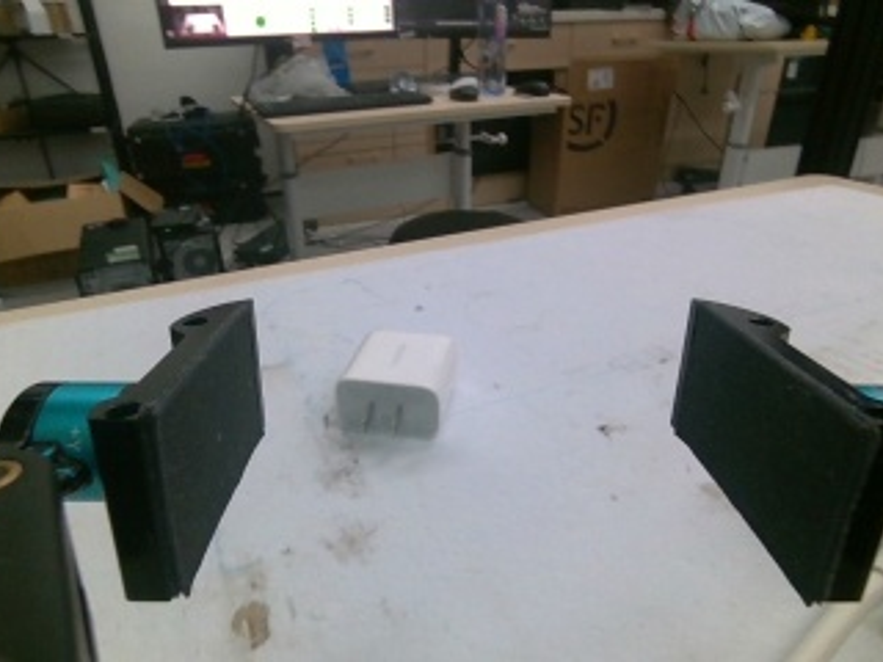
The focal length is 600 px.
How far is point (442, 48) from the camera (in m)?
2.41
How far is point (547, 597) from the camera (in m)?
0.20
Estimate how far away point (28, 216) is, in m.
2.05
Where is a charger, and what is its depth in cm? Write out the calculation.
Pixel: (395, 382)
Opposite edges: (340, 379), (447, 387)
Apparent size = √((447 − 340)² + (387 − 379)²) = 107 px
Physical size ≈ 4.7 cm
Distance = focal length × physical size / apparent size = 600 × 4.7 / 107 = 26.4 cm
